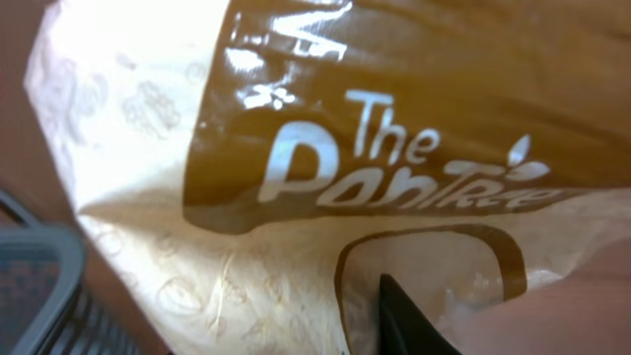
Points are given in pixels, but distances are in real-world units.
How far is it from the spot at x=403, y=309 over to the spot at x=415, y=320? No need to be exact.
About 4 mm.
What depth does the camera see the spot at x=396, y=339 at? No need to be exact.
About 60 mm.
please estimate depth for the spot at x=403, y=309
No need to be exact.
About 67 mm.
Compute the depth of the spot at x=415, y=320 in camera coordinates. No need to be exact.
About 63 mm.
